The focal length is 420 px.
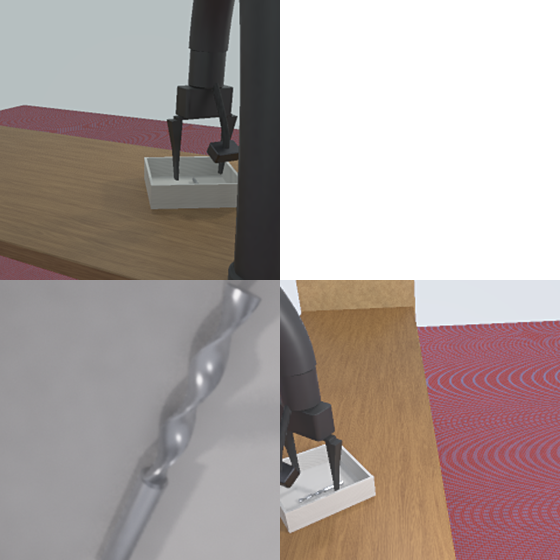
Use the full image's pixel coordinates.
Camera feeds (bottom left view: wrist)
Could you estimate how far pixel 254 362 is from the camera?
0.323 ft

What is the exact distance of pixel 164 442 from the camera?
0.108m

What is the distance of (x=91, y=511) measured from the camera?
130mm

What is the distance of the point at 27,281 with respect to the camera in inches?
3.54

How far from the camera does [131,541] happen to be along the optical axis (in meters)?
0.125

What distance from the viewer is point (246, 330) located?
0.094 m

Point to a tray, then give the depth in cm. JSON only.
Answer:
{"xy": [90, 311], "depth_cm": 9.3}

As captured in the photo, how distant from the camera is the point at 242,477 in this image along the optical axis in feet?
0.394
